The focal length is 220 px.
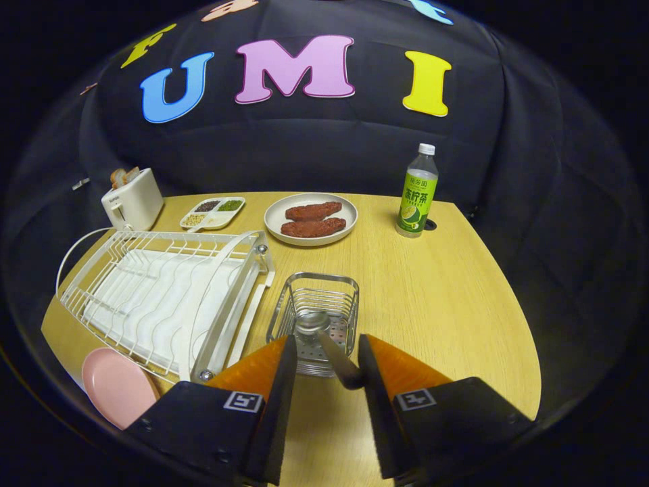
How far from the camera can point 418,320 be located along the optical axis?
0.27 m

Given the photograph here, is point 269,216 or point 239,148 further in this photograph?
point 239,148

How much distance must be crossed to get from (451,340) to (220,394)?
286 mm

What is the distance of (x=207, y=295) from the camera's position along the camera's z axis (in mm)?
295

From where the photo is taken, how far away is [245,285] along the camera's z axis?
11.90 inches

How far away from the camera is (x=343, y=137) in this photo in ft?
1.89

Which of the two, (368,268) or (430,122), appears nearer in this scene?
(368,268)

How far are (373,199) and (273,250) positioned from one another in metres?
0.32

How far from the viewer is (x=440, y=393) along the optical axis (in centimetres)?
5.8

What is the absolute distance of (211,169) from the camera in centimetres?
63.8

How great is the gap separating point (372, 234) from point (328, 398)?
35.0 cm

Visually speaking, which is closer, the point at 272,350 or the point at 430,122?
the point at 272,350

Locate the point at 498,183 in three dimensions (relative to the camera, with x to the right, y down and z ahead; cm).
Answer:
(62.4, -25.8, 59.0)

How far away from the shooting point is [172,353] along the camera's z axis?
207mm

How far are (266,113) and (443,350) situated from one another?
28.92 inches

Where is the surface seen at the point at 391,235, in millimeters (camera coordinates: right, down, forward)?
(137, -21, 439)

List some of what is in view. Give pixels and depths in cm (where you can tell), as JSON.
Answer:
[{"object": "green-labelled bottle", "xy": [417, 191], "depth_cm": 37.2}, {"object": "wire basket", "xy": [315, 314]}, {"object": "metal spoon", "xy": [323, 341]}, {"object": "rounded wooden table", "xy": [431, 297], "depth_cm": 30.0}, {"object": "pink plate", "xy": [117, 385]}, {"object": "white dish rack", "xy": [161, 304], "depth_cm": 27.2}]

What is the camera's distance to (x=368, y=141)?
57.9 cm
